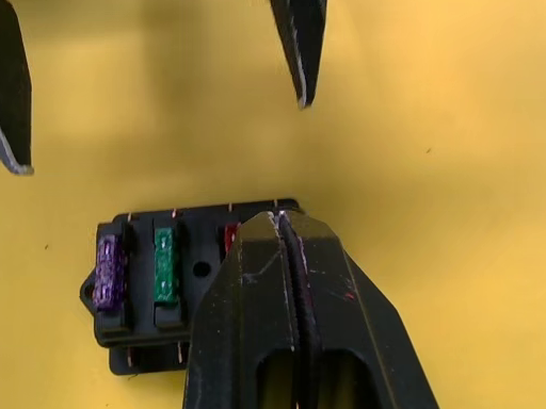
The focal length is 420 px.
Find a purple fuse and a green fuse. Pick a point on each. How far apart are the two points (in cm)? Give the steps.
Purple fuse: at (109, 274), depth ≈ 12.2 cm
Green fuse: at (166, 284), depth ≈ 12.1 cm
Difference in the image plane ≈ 1.7 cm
Depth difference = 12.2 − 12.1 = 0.1 cm
Straight-line distance = √(difference in the image plane² + depth difference²) = √(1.7² + 0.1²) = 1.7 cm
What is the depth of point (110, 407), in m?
0.13
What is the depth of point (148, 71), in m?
0.17
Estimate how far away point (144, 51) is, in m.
0.17
